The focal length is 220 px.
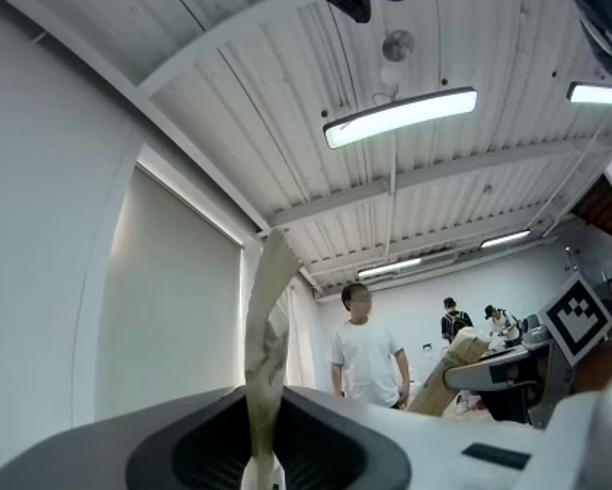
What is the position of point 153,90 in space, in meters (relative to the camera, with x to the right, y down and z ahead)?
(-0.861, -0.984, 1.020)

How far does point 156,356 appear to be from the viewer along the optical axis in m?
0.96

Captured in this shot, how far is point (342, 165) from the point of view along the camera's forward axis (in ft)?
7.26

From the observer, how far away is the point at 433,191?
110.88 inches

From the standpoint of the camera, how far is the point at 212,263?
6.065ft

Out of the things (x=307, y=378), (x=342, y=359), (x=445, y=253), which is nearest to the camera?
(x=342, y=359)

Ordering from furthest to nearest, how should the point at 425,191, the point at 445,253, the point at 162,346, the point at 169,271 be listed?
the point at 445,253
the point at 425,191
the point at 169,271
the point at 162,346

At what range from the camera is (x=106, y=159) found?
888mm

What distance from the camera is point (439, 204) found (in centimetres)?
309.9

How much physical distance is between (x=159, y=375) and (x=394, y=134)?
7.934ft

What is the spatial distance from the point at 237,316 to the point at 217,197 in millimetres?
1170

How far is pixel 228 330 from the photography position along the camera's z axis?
5.779ft

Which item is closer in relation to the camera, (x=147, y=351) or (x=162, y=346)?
(x=147, y=351)

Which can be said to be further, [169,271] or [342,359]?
[342,359]

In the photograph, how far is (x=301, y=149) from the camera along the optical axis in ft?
6.42

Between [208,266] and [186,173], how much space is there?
0.80 metres

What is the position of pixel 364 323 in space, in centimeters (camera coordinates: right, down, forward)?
(48.0, 61.5, 169.3)

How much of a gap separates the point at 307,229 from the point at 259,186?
1.04 meters

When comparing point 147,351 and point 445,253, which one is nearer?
point 147,351

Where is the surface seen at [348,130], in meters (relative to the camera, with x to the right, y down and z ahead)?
(0.310, -0.807, 1.512)

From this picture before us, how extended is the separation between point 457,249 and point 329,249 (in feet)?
8.52

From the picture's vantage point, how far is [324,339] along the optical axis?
4516 mm

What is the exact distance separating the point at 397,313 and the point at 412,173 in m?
3.07
